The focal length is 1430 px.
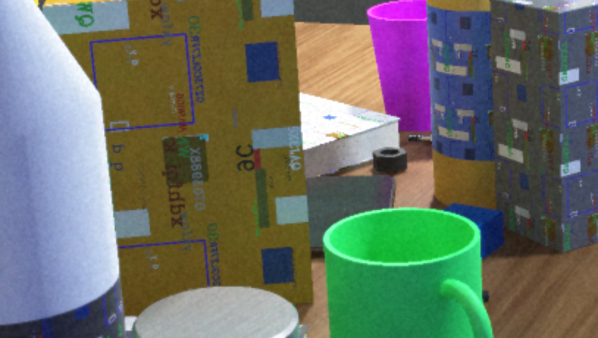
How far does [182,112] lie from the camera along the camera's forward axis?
90.6 centimetres

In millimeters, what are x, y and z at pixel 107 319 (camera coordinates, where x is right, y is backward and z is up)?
(-80, -599, -63)

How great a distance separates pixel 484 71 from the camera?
1.06 m

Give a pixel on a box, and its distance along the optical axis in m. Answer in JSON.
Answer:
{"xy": [582, 109], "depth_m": 0.985}

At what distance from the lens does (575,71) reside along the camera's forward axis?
3.192 feet

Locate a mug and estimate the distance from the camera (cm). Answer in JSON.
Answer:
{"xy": [407, 312], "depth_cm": 78.0}

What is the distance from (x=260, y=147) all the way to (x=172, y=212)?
71 millimetres

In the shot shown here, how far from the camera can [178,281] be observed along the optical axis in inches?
37.06

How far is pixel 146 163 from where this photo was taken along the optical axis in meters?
0.91

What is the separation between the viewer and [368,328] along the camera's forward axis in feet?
2.59

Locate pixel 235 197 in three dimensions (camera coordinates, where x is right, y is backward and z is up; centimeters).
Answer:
(-4.1, -92.6, -1.9)

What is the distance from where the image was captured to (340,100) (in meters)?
1.41

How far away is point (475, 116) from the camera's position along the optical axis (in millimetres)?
1074
